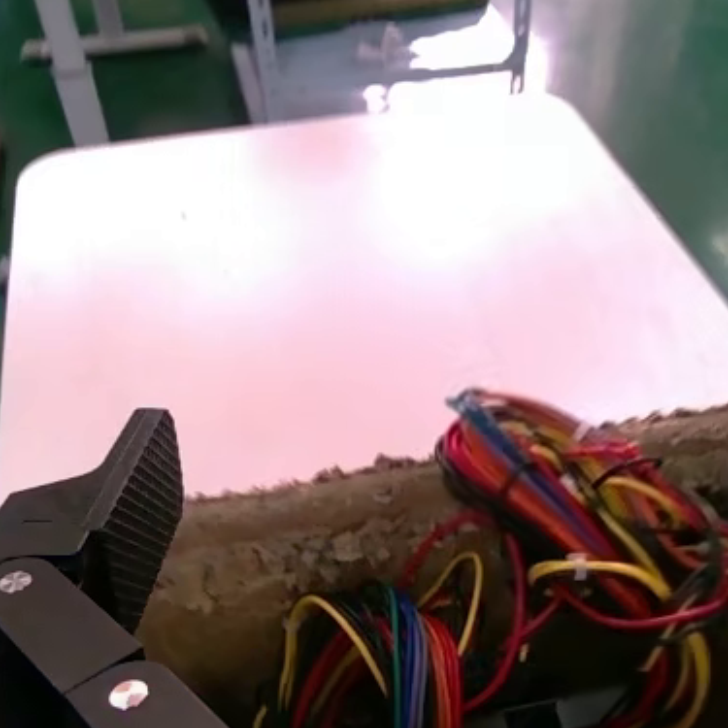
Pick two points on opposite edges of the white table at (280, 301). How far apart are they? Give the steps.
Physical size ≈ 57.9 cm
Edge pixels: (4, 342), (680, 242)
Apparent size = √((680 − 4)² + (342 − 242)²) = 683 px
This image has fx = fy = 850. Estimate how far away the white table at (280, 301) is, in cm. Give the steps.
Depth = focal length × physical size ÷ apparent size = 850 × 57.9 ÷ 683 = 72.1 cm
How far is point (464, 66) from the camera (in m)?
1.570
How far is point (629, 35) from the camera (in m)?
2.450
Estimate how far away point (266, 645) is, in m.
0.265
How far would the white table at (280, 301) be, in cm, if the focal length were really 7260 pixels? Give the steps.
Depth = focal length × physical size ÷ apparent size = 7260 × 57.9 ÷ 683 = 615.5 cm
